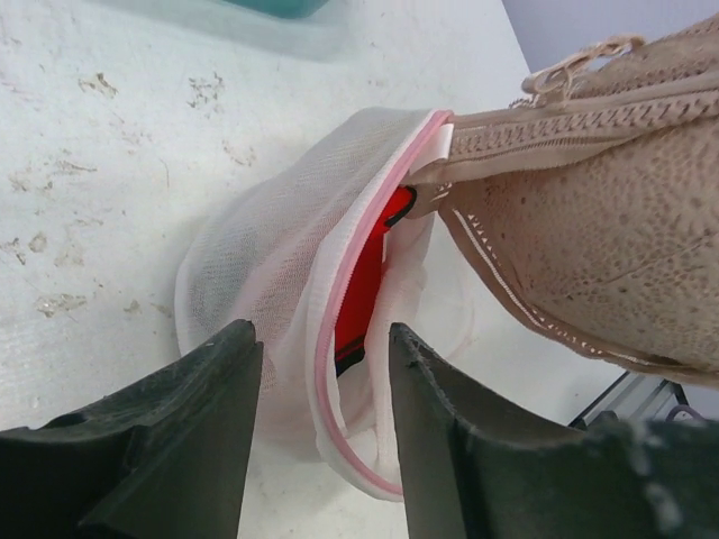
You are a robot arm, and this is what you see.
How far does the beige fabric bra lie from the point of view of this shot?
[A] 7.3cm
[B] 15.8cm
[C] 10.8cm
B
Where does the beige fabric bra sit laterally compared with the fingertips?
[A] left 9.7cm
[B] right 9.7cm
B
